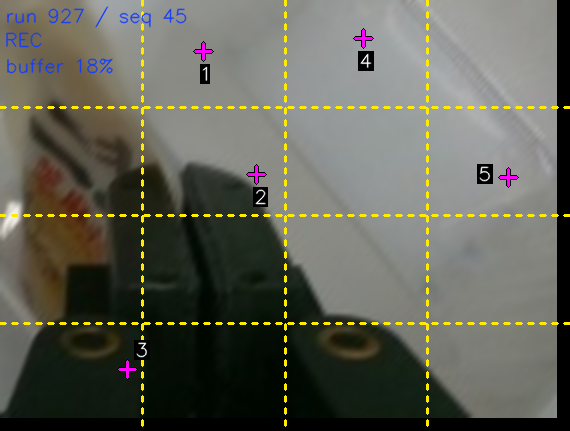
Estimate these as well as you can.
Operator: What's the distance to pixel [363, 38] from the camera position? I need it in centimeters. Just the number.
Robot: 31
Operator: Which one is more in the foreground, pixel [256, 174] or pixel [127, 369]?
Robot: pixel [127, 369]
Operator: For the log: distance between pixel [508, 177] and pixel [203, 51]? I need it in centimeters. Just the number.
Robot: 13
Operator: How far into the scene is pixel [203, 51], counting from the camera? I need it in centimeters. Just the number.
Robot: 28
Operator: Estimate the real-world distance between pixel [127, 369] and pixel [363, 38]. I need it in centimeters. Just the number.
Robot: 26
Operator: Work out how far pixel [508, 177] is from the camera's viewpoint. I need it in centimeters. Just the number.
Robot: 32
